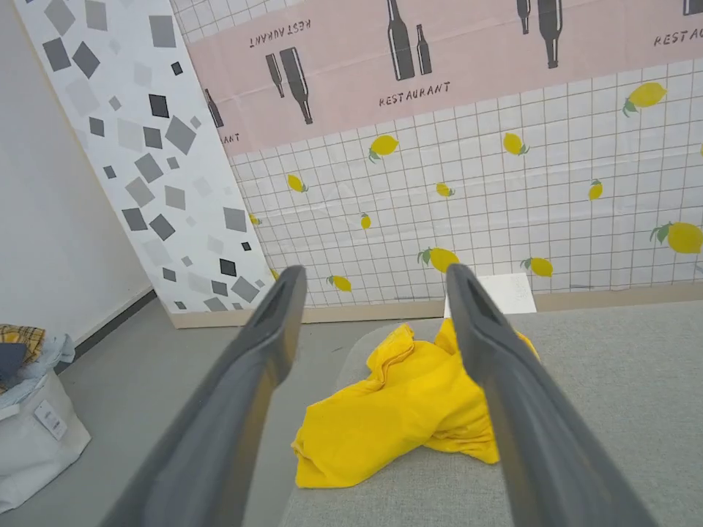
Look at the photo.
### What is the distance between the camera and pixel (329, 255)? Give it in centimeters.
Depth: 110.3 cm.

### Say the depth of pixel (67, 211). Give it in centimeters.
142.8 cm from the camera.

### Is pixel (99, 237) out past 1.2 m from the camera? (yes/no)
Yes.

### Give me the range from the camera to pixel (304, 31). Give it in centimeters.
Depth: 81.1 cm.

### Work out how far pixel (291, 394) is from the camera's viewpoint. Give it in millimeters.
Estimated at 1007 mm.

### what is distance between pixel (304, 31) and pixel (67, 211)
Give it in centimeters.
My estimate is 125.0 cm.

